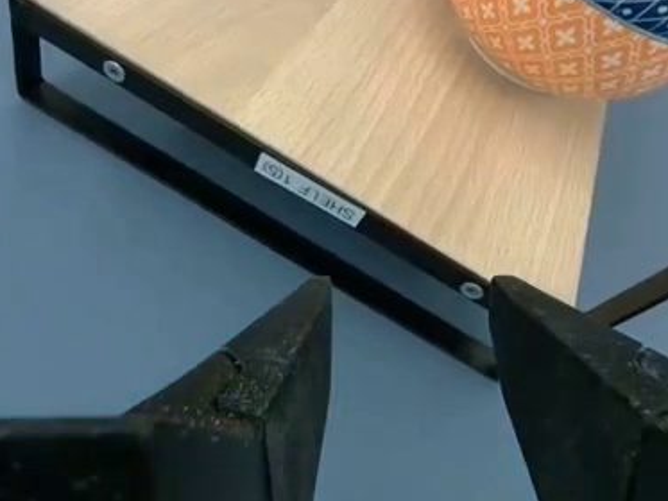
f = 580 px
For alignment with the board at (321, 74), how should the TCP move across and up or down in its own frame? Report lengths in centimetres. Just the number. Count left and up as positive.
(2.4, 2.9)
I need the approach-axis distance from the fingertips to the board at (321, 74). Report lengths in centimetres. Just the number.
10.8
